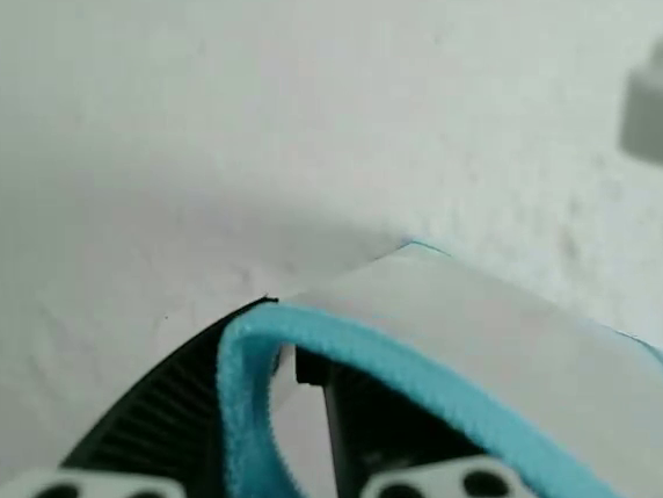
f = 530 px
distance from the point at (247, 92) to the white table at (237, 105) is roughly 0.3 inches
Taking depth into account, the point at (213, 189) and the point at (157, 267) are 1.8 inches apart.
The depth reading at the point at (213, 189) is 9.7 inches.
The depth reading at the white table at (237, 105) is 9.5 inches.
